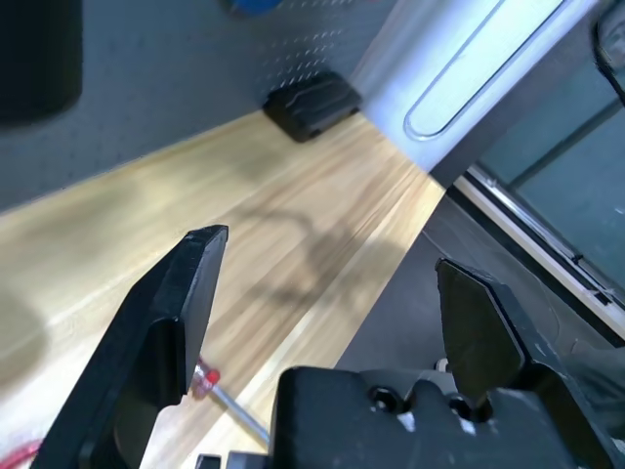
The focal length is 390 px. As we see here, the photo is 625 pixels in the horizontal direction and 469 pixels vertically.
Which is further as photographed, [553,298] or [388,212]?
[553,298]

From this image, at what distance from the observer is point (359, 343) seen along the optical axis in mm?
1127

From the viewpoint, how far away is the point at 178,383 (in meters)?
0.087

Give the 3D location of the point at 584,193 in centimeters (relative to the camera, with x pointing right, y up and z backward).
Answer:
(141.7, 23.0, -195.4)

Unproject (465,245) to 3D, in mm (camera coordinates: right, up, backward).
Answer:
(803, -36, -1966)

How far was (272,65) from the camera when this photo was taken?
0.478 metres

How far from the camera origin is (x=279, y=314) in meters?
0.376

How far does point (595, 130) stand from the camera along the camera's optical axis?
175.1 centimetres

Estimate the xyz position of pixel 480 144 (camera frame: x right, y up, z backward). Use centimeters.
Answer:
(70.3, 38.4, -155.8)

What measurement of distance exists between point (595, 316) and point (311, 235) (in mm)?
2342

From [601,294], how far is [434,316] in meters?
1.449

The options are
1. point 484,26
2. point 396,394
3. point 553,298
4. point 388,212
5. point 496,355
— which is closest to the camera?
point 396,394

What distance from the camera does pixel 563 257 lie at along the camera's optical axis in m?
2.128

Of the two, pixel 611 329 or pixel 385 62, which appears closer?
pixel 385 62

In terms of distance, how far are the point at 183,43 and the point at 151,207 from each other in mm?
157

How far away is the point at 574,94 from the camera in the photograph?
1.689 meters

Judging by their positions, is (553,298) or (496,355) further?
(553,298)

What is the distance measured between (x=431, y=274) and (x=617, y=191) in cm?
119.2

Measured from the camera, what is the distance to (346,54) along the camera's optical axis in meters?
0.657

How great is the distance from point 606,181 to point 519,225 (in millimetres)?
439

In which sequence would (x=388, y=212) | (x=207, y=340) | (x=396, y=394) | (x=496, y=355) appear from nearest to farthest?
(x=396, y=394) → (x=496, y=355) → (x=207, y=340) → (x=388, y=212)

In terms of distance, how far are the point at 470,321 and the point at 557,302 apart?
2.349 m

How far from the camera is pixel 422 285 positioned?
1.397m
